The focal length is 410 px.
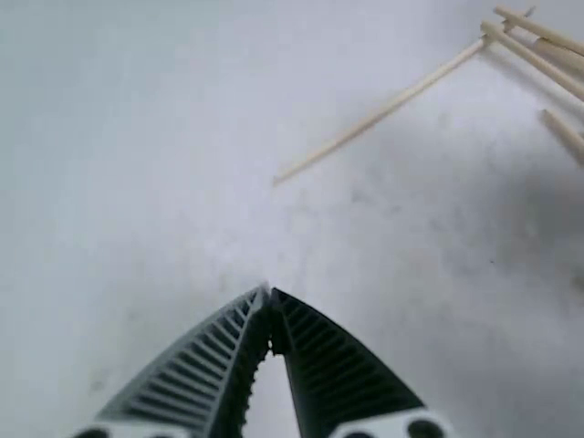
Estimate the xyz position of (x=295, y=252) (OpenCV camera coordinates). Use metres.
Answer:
(0.002, 0.018, 0.220)

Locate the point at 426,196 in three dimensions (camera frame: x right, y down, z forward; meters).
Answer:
(0.070, -0.012, 0.215)

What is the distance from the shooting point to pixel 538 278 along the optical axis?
184 mm

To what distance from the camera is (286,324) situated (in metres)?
0.116

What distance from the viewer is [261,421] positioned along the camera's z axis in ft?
0.608

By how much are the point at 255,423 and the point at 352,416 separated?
0.389 ft

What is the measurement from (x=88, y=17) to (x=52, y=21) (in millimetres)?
46

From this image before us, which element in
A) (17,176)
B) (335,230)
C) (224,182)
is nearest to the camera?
(335,230)

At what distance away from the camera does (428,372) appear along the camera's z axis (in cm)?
17.8

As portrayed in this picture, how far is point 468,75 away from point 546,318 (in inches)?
5.68

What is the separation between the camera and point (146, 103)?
30.7 centimetres

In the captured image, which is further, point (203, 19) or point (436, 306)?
point (203, 19)

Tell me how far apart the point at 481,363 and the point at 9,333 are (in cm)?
25.7

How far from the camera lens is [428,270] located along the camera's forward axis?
0.649 feet

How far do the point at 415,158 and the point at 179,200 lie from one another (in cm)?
14.4

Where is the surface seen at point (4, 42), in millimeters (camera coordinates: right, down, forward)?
(-285, -175, 405)

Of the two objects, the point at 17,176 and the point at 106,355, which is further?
the point at 17,176

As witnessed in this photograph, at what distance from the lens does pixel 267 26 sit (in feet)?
1.023

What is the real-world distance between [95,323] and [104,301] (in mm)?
13

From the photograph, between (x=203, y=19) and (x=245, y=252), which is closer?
(x=245, y=252)

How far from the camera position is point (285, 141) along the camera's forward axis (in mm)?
257

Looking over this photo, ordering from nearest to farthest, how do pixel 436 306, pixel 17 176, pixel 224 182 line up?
pixel 436 306
pixel 224 182
pixel 17 176

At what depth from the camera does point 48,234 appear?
0.895ft
